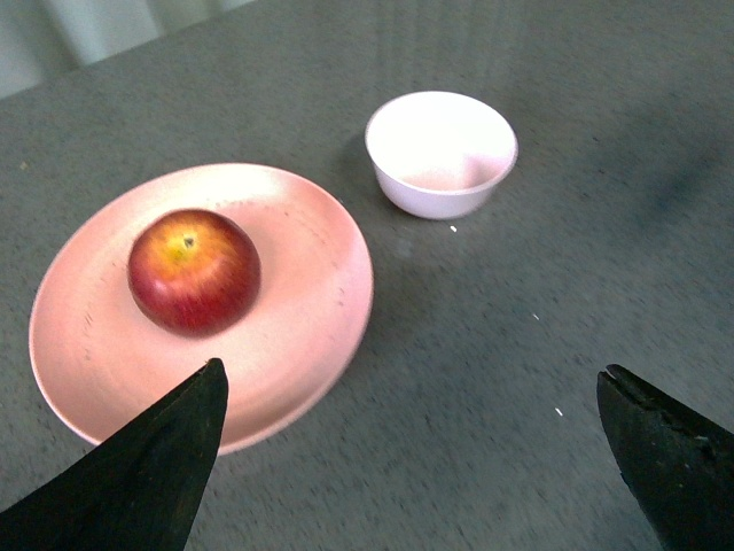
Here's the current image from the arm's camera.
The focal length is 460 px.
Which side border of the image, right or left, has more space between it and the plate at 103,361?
right
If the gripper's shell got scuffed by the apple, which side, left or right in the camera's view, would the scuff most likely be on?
left
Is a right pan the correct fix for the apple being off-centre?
no
